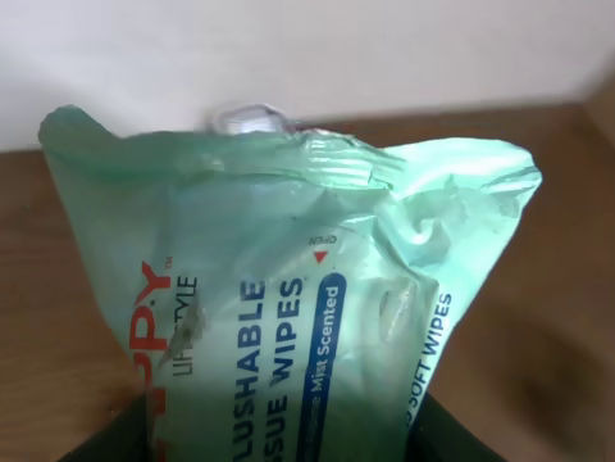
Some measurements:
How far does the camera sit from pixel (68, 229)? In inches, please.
The camera is 18.1 inches from pixel (68, 229).
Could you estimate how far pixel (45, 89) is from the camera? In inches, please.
That's 17.0 inches.
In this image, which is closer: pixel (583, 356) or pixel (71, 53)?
That's pixel (71, 53).
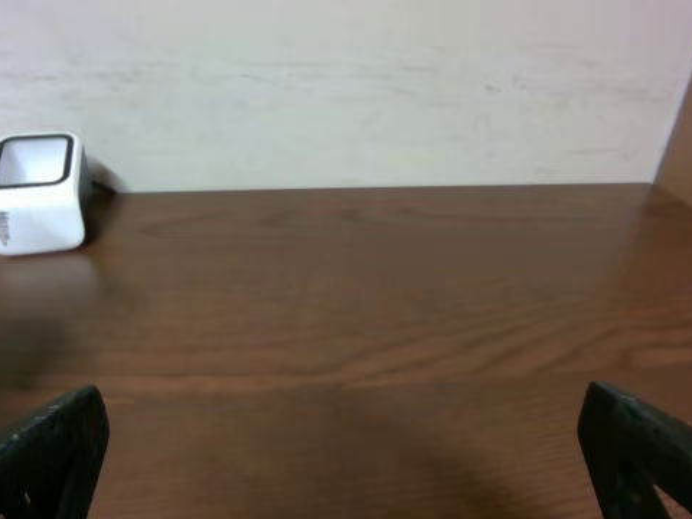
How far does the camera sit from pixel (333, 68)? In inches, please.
The camera is 20.8 inches from pixel (333, 68).
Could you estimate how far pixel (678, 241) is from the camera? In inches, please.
That's 20.3 inches.
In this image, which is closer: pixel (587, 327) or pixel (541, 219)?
That's pixel (587, 327).
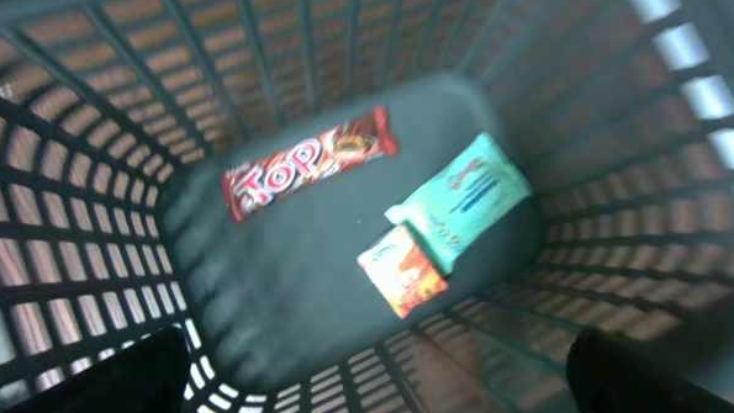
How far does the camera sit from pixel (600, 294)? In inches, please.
The camera is 10.8 inches from pixel (600, 294).
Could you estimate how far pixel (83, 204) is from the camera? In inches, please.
That's 10.9 inches.
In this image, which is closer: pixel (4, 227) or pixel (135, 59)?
That's pixel (4, 227).
